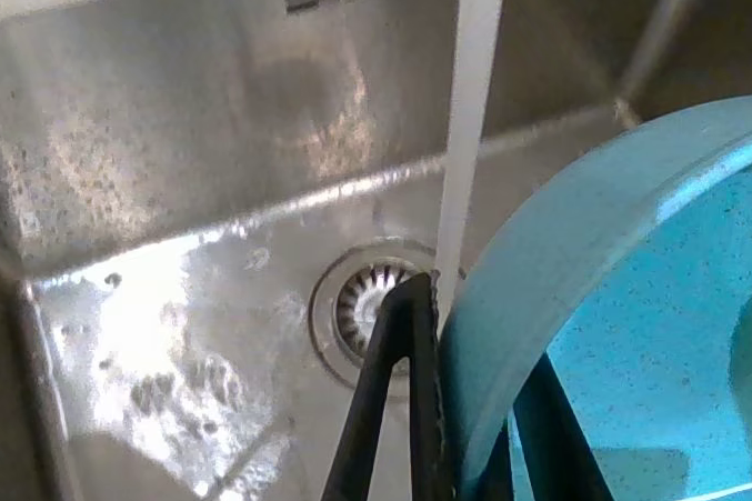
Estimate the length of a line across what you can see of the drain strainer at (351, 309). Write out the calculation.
Physical size ≈ 10.1 cm
Edge pixels: (321, 357), (398, 240)
Apparent size = sqrt((398 - 321)^2 + (357 - 240)^2) = 140 px
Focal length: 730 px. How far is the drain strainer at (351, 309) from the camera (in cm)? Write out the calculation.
Depth = focal length * physical size / apparent size = 730 * 10.1 / 140 = 52.7 cm
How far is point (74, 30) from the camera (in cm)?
33.3
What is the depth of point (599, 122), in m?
0.54
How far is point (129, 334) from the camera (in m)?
0.48
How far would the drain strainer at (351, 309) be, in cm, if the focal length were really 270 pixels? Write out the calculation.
Depth = focal length * physical size / apparent size = 270 * 10.1 / 140 = 19.5 cm
